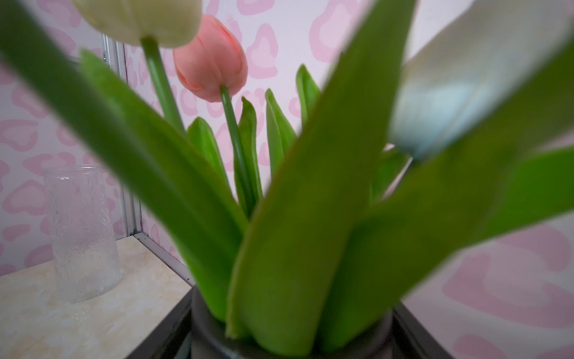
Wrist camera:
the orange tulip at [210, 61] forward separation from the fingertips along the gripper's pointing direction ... 59 millimeters
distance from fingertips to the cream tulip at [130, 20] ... 117 millimeters
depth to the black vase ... 57 millimeters
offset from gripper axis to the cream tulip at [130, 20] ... 51 millimeters left, then 102 millimeters up
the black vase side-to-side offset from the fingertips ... 20 millimeters left
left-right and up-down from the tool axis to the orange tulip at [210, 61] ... 38 millimeters left, then 92 millimeters up
